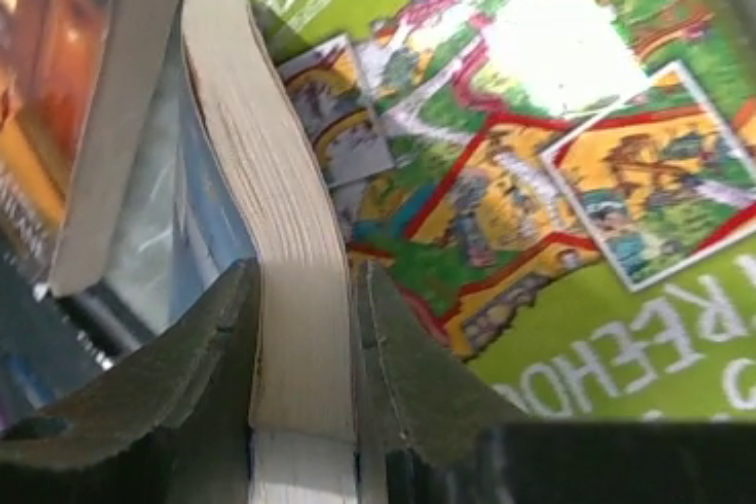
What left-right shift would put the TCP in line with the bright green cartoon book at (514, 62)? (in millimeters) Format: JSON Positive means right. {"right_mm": 47}
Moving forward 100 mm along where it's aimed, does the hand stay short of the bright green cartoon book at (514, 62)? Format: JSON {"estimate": false}
